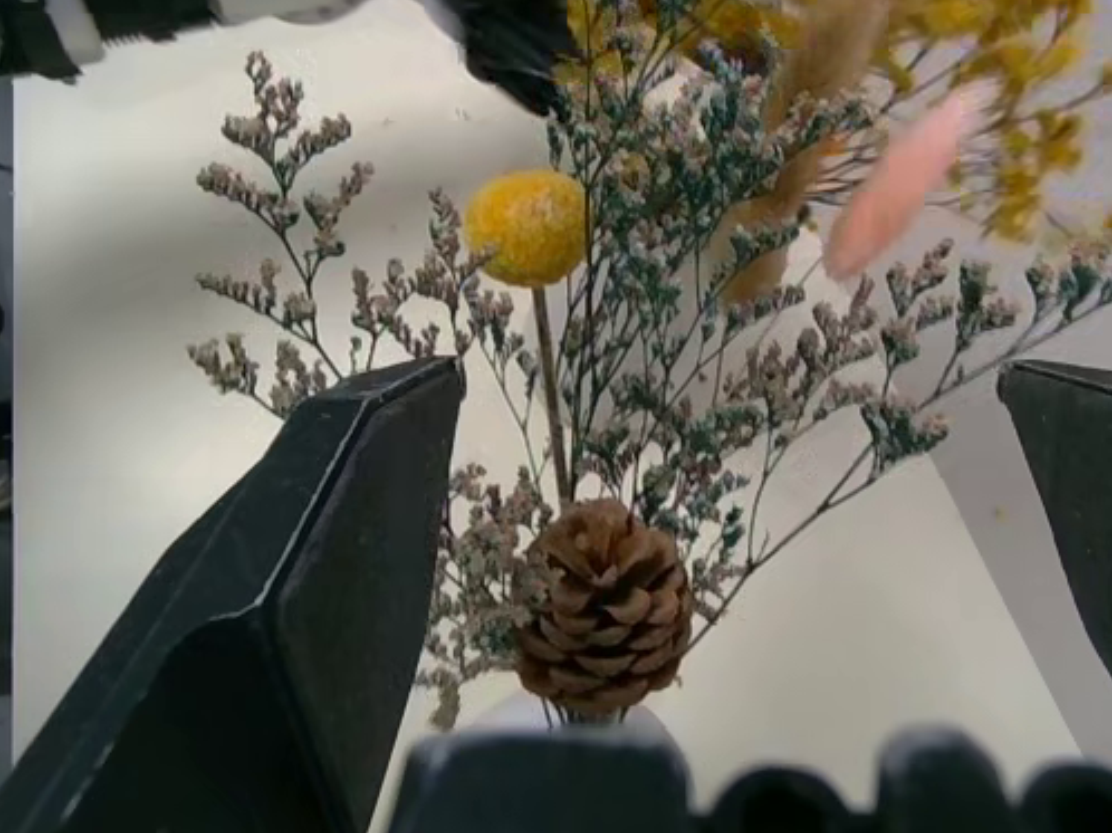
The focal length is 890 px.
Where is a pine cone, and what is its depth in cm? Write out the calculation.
Location: (608, 639)
Opposite edges: (542, 599), (690, 622)
Apparent size = √((690 − 542)² + (622 − 599)²) = 150 px
Real size ≈ 2.7 cm
Depth = focal length × real size / apparent size = 890 × 2.7 / 150 = 16.0 cm
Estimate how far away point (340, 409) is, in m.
0.08
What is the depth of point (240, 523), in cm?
6.4
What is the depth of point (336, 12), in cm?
33.4
